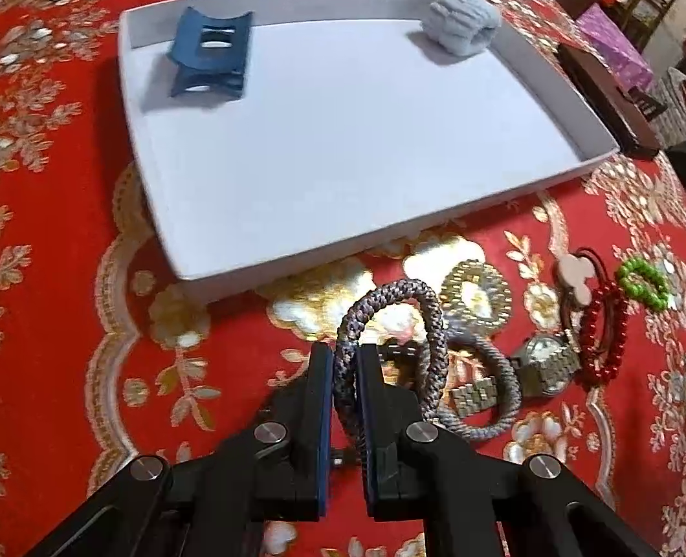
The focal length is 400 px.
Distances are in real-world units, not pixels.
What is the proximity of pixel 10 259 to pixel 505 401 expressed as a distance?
0.857ft

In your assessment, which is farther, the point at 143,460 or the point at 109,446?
the point at 109,446

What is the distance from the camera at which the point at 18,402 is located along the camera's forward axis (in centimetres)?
12.9

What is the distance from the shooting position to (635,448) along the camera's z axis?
194mm

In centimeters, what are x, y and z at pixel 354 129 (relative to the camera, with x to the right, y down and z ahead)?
(0.7, -9.0, 23.1)

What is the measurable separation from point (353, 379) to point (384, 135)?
0.166 meters

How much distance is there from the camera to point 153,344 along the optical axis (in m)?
0.158

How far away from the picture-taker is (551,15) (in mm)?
458

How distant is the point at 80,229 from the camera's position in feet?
0.549

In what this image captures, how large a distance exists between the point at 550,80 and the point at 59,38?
0.424 meters

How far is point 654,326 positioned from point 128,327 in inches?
13.71

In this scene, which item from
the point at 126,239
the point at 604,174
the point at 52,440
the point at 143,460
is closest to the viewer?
the point at 143,460

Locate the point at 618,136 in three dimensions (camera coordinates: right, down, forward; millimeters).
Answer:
(295, -148, 332)

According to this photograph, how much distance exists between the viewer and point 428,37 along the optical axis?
0.991ft

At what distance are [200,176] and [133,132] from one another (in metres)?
0.045

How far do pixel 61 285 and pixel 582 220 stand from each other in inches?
13.18

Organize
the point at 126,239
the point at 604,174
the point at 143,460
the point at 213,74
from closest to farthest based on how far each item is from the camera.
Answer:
the point at 143,460
the point at 126,239
the point at 213,74
the point at 604,174

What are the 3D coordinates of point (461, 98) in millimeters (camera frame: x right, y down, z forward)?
(91, -137, 273)

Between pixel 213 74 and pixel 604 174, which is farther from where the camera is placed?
pixel 604 174

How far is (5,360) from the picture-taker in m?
0.133

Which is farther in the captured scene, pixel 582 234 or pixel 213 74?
pixel 582 234

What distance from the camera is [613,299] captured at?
0.762 feet

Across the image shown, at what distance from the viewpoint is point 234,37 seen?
20.7 cm
